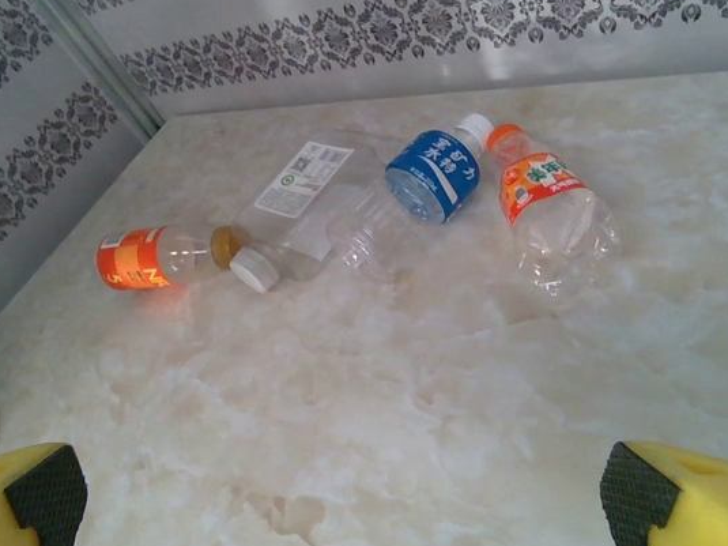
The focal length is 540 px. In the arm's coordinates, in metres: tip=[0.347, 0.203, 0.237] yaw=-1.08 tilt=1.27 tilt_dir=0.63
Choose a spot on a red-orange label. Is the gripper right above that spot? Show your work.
Red-orange label: at (538, 181)
Where the gripper would land: below the picture
Gap right in the picture: about 0.070 m
Gap up in the picture: about 0.244 m
Picture right, in the arm's axes = (cos(yaw), sin(yaw)) = (cos(-1.08), sin(-1.08)) = (0.471, -0.882)
Picture up, in the arm's axes = (-sin(yaw), cos(yaw)) = (0.882, 0.471)
Move = gap right * picture right + gap up * picture up = 0.070 * (0.471, -0.882) + 0.244 * (0.882, 0.471) = (0.248, 0.053) m
Goal = tip + move = (0.347, 0.203) + (0.248, 0.053) = (0.595, 0.256) m
Distance to move = sqrt(0.248^2 + 0.053^2) = 0.254 m
Lined up (within 0.02 m)? 0.254 >= 0.02, so no
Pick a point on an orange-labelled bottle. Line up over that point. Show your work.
Orange-labelled bottle: at (153, 258)
Where the gripper would land: below the picture
Gap right in the picture: about -0.261 m
Gap up in the picture: about 0.315 m
Picture right, in the arm's axes = (cos(yaw), sin(yaw)) = (cos(-1.08), sin(-1.08)) = (0.471, -0.882)
Picture up, in the arm's axes = (-sin(yaw), cos(yaw)) = (0.882, 0.471)
Move = gap right * picture right + gap up * picture up = -0.261 * (0.471, -0.882) + 0.315 * (0.882, 0.471) = (0.155, 0.379) m
Goal = tip + move = (0.347, 0.203) + (0.155, 0.379) = (0.502, 0.582) m
Distance to move = sqrt(0.155^2 + 0.379^2) = 0.409 m
Lined up already (within 0.02 m)? 0.409 >= 0.02, so no
